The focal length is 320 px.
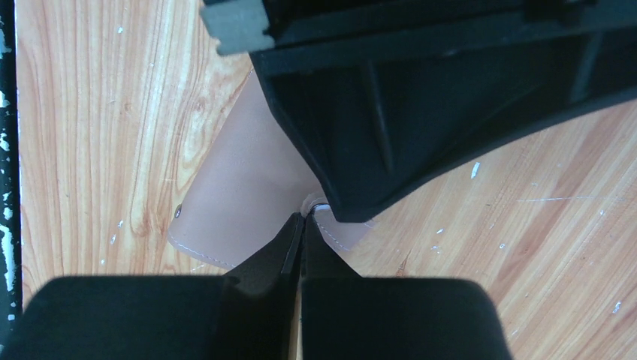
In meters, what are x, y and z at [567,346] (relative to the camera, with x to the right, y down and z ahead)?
(0.175, 0.117, 0.222)

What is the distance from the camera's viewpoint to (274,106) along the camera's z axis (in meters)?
0.075

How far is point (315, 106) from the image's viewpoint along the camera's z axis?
0.084m

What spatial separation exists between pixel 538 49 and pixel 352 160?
5.2 centimetres

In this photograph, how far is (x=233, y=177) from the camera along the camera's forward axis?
0.510 ft

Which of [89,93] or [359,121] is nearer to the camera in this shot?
[359,121]

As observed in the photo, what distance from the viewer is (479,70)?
0.228 feet

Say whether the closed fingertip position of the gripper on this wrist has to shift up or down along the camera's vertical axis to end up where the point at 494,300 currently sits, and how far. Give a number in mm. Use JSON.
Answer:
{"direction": "down", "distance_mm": 57}

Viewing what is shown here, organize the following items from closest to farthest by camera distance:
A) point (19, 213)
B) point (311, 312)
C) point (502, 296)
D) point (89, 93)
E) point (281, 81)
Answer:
point (311, 312) → point (281, 81) → point (89, 93) → point (19, 213) → point (502, 296)

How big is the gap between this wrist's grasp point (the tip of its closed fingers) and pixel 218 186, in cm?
4.4

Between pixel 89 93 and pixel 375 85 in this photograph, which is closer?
pixel 375 85

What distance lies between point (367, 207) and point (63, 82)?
137 mm

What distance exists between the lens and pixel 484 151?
0.080 meters

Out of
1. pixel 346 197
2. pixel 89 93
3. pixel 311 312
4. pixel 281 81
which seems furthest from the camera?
pixel 89 93

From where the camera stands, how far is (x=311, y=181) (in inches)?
6.19

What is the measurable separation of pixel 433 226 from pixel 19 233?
0.216 metres

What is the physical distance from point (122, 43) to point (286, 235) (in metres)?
0.104

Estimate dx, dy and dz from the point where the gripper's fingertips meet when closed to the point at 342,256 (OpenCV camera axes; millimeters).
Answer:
(21, 24, 31)

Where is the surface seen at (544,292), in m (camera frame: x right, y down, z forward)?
(0.144, 0.072, 0.201)

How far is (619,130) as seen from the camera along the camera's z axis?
0.524 feet

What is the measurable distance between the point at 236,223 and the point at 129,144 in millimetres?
62

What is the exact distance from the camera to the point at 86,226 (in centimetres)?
16.3

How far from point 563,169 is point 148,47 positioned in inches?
8.14

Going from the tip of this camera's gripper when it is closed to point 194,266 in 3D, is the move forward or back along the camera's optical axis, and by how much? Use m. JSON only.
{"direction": "forward", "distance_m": 0.027}

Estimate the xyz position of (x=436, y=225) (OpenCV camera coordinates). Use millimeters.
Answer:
(66, 26, 175)

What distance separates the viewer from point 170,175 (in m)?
0.155

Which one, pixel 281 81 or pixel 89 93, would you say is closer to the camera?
pixel 281 81
